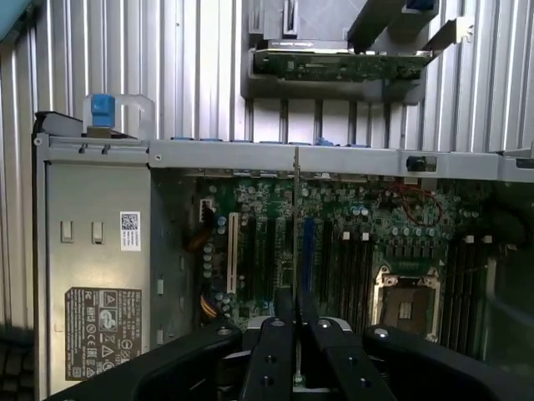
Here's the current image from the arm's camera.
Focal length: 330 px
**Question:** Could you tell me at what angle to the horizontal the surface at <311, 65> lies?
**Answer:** about 87°

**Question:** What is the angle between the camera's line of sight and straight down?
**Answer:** about 4°

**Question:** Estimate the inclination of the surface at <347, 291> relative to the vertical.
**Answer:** about 88°

